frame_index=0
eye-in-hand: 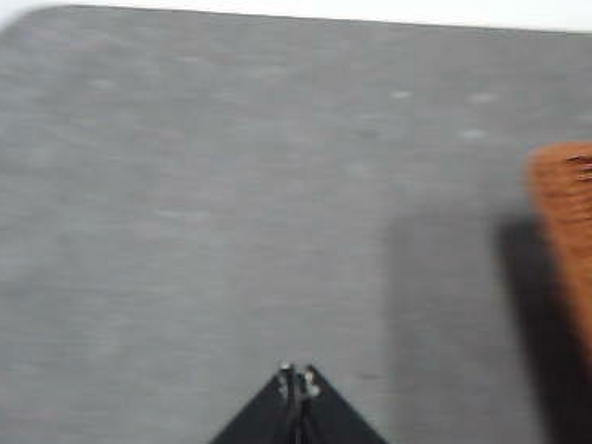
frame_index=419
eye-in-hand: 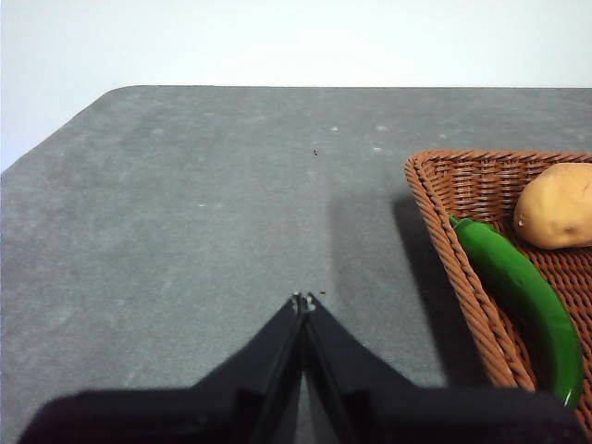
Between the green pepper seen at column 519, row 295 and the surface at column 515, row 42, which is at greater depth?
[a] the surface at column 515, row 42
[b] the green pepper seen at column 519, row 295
a

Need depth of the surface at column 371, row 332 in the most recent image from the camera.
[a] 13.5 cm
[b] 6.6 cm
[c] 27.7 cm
c

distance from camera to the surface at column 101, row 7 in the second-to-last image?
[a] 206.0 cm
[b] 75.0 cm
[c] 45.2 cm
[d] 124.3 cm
b

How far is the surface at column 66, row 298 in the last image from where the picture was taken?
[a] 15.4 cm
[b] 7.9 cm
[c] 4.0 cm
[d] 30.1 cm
d

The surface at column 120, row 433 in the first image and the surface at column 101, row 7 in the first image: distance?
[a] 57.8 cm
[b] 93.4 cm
a

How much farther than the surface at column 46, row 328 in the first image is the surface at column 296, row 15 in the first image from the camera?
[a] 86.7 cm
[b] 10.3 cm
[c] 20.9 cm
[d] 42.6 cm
d

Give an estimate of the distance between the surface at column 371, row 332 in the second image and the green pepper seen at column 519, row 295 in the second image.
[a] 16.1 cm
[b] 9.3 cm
b

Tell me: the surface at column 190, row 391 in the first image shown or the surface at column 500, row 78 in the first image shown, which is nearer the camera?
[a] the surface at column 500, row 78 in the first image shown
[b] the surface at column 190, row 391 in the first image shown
b

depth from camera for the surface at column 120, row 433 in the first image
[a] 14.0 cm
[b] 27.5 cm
b

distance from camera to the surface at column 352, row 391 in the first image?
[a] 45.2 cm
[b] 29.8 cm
b

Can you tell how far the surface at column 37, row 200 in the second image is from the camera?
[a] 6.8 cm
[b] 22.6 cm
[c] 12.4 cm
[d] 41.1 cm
d

